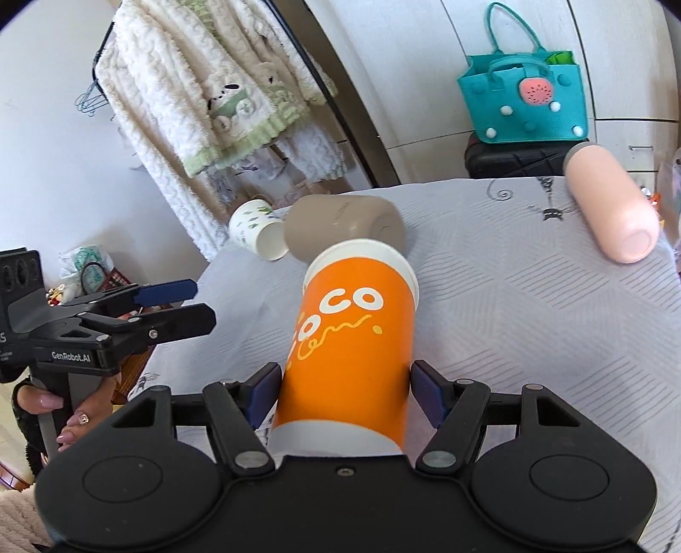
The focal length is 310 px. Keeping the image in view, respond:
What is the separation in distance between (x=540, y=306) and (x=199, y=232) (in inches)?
39.30

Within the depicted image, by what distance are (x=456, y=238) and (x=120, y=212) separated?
4.706 ft

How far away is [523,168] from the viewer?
2.082 ft

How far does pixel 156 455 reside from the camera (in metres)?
0.051

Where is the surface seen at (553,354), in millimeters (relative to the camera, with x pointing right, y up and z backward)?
(141, -39, -174)

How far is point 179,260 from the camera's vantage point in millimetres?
1414

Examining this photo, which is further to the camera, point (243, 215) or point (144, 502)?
point (243, 215)

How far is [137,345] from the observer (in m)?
0.142

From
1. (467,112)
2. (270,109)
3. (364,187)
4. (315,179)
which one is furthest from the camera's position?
(364,187)

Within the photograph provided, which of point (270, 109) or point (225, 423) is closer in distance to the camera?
point (225, 423)

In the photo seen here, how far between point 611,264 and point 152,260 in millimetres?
1576

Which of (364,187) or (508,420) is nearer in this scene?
(508,420)

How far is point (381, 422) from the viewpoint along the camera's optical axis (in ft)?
0.366

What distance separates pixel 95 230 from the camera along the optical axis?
104.1cm

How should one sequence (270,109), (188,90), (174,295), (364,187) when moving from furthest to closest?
1. (364,187)
2. (270,109)
3. (188,90)
4. (174,295)

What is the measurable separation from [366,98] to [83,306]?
0.939 meters

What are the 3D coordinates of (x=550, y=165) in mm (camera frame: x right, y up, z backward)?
(498, 315, -594)

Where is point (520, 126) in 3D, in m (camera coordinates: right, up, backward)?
(0.418, 0.401, -0.580)

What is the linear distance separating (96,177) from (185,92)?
0.849 m

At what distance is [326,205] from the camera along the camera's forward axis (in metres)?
0.282

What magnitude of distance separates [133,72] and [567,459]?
90.7 cm

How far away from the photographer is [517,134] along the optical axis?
0.603 meters

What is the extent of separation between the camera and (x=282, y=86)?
73.6 cm
